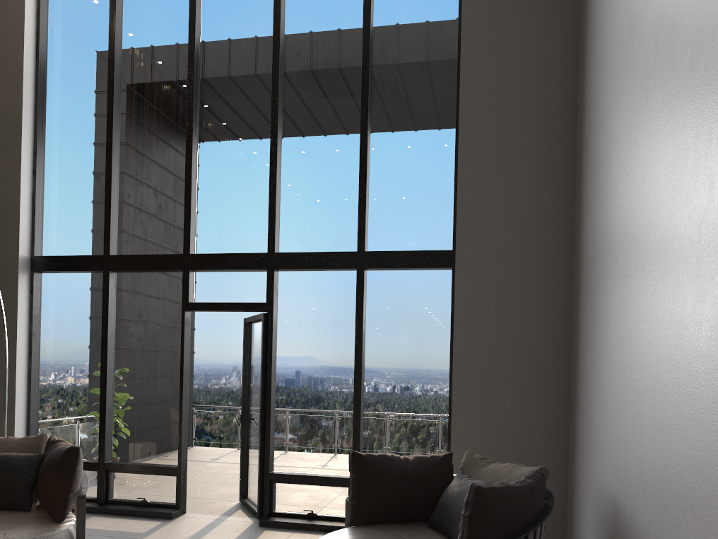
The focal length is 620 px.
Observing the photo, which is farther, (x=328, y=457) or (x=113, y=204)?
(x=113, y=204)

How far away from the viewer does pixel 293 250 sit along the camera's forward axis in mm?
5939

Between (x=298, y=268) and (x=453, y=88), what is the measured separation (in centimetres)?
212

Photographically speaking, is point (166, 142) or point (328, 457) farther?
point (166, 142)

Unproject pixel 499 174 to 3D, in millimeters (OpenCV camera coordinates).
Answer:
(1177, -781, 5384)

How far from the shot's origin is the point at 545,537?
4.81 meters

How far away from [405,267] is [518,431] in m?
1.73

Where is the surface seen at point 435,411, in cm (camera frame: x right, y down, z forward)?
(69, 126, 542)

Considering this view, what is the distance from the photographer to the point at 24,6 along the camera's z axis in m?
6.62

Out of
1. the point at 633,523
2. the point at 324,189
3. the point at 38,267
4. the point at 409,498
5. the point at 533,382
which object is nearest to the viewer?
the point at 633,523

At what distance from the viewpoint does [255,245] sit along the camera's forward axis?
6.02m

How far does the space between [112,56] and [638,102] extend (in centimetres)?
525

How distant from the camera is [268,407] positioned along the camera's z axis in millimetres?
5633

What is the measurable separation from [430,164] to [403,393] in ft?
6.82

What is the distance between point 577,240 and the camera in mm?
4995

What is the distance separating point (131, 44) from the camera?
6.63m

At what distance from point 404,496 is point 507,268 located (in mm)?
2190

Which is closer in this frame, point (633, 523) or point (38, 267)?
point (633, 523)

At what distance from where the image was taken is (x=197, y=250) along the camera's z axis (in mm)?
6139

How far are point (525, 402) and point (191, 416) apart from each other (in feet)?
24.3

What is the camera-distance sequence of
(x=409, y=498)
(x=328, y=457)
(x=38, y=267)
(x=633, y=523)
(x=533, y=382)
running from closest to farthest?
(x=633, y=523)
(x=409, y=498)
(x=533, y=382)
(x=328, y=457)
(x=38, y=267)

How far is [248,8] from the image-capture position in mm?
6416

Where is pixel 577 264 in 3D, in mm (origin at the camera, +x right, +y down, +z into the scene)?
(1713, -36, 4930)
